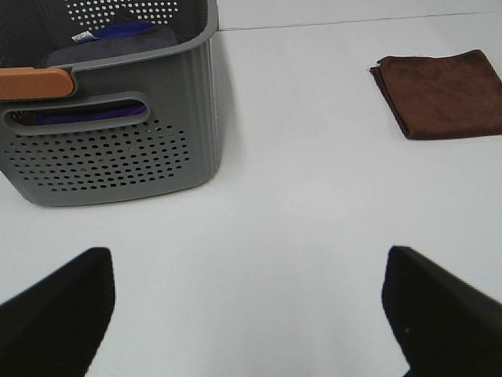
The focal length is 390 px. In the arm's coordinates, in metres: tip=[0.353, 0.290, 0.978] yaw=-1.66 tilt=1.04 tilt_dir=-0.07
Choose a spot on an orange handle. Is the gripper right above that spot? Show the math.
Orange handle: pixel (35, 81)
Going straight down, the gripper lands: below the image
Error right in the image ≈ -0.157 m
Error up in the image ≈ 0.180 m
Image right, in the arm's axes = (cos(yaw), sin(yaw)) = (cos(-1.66), sin(-1.66)) = (-0.089, -0.996)
Image up, in the arm's axes = (-sin(yaw), cos(yaw)) = (0.996, -0.089)
Move = error right · image right + error up · image up = -0.157 · (-0.089, -0.996) + 0.180 · (0.996, -0.089) = (0.193, 0.140) m
Target = tip + move = (0.353, 0.290) + (0.193, 0.140) = (0.546, 0.430) m
Distance to move = √(0.193² + 0.140²) = 0.238 m
Lined up (within 0.02 m)? 0.238 ≥ 0.02, so no
